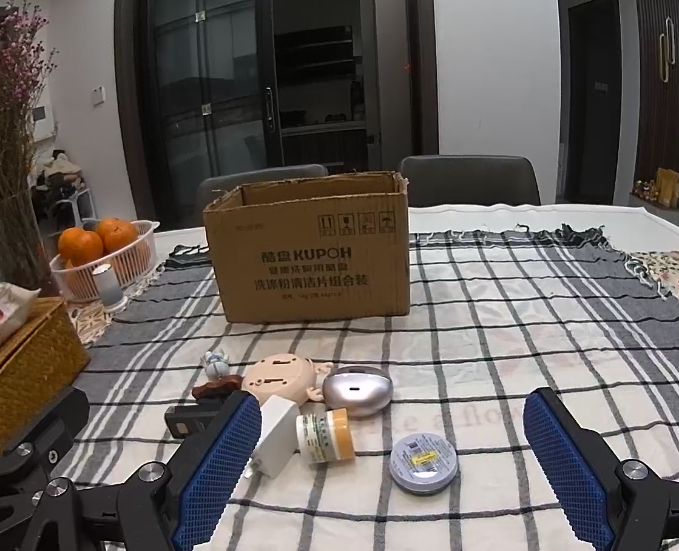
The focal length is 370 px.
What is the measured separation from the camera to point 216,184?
92.0cm

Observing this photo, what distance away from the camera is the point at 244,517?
0.228 m

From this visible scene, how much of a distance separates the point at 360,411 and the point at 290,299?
180 mm

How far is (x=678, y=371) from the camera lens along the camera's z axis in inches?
10.57

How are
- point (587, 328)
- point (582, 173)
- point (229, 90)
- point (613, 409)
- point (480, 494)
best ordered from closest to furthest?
point (480, 494), point (613, 409), point (587, 328), point (229, 90), point (582, 173)

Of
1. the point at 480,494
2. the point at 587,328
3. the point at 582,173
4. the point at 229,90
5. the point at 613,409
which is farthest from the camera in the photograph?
the point at 582,173

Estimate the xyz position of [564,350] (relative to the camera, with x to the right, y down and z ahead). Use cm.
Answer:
(24.1, 8.0, 34.5)

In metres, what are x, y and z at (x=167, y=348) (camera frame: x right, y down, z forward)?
(-0.224, 0.090, 0.440)

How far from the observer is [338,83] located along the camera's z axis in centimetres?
349.4

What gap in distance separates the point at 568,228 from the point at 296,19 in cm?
354.0

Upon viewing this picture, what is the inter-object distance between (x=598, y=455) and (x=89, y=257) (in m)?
0.724

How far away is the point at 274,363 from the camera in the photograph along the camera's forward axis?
343 millimetres

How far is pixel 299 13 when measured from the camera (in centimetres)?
300.6

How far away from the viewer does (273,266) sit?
1.389 ft

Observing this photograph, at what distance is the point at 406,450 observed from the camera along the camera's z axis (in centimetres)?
25.1

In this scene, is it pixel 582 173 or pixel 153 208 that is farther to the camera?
pixel 582 173

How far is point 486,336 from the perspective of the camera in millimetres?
389

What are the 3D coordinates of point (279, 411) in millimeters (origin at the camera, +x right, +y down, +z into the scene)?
(-48, 103, 270)

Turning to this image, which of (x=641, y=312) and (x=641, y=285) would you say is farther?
(x=641, y=285)

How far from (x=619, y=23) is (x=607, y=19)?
204 mm

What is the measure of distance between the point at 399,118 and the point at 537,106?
2.213 feet

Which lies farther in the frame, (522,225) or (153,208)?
(153,208)

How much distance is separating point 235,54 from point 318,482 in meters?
1.827
